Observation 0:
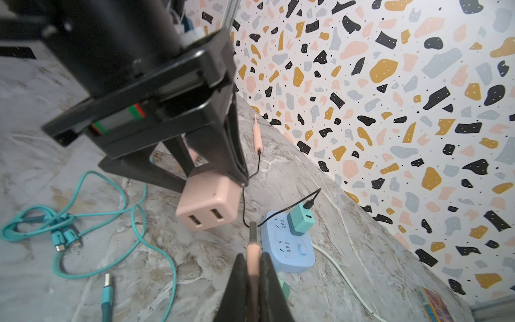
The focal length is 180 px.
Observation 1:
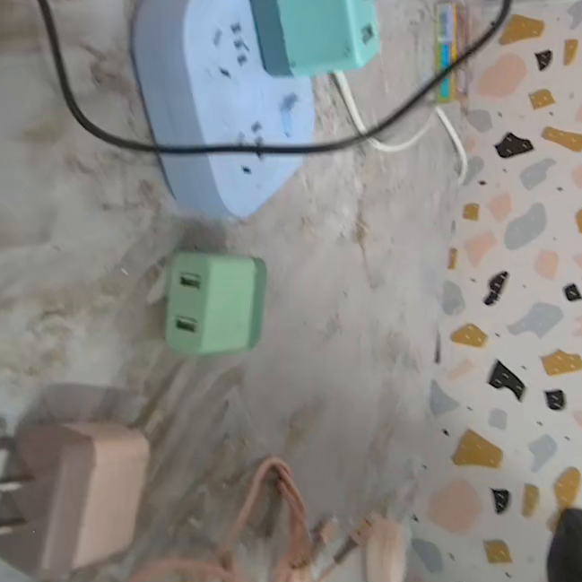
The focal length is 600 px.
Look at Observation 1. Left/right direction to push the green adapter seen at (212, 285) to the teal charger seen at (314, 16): right.
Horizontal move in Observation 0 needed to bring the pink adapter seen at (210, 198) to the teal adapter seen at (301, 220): right.
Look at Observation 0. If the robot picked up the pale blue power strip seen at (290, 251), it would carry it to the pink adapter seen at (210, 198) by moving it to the left in the frame.
